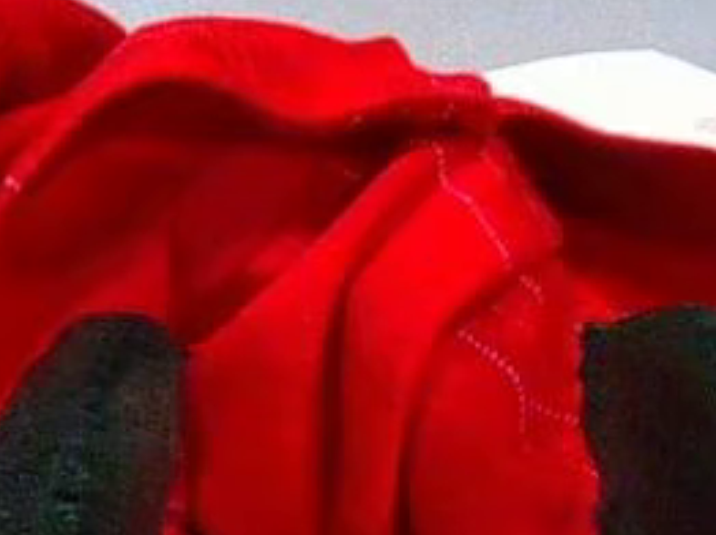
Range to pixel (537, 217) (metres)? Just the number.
0.144

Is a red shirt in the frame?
Yep

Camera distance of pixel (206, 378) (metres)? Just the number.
0.125

